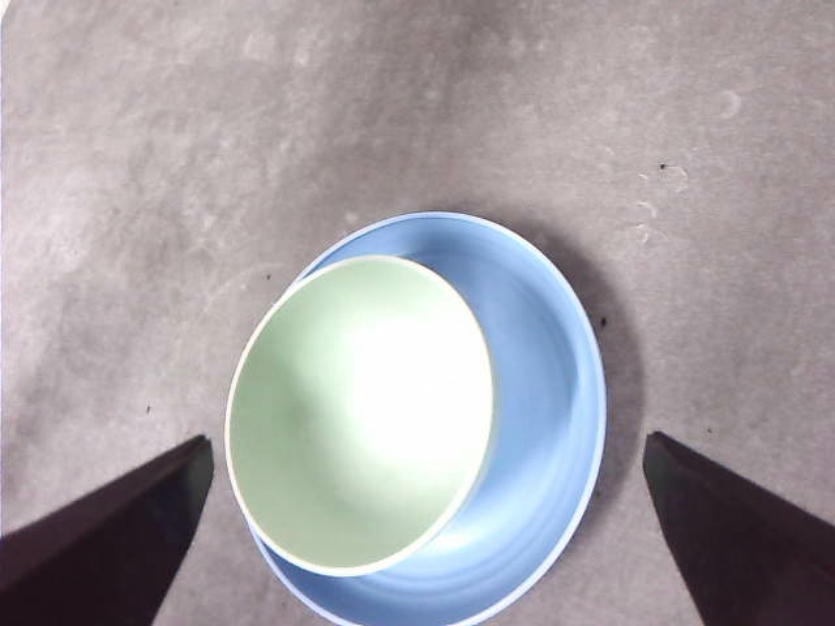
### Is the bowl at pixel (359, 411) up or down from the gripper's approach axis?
down

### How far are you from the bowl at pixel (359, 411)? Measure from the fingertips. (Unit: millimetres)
168

